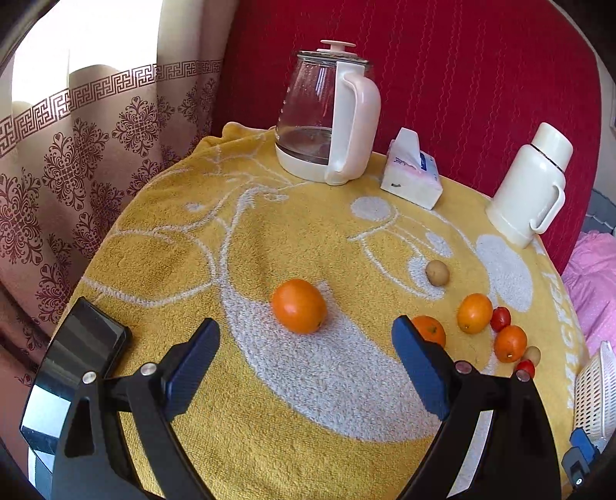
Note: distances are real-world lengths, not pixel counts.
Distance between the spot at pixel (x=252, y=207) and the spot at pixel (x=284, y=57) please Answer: 0.680 meters
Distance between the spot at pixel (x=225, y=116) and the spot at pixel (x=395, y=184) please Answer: 0.709 meters
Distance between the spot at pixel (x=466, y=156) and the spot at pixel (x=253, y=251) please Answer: 0.794 meters
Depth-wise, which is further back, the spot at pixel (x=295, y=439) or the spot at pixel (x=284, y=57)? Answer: the spot at pixel (x=284, y=57)
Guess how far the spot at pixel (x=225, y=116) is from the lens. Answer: 0.726 meters
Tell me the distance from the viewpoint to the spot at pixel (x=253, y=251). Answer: 0.215 meters
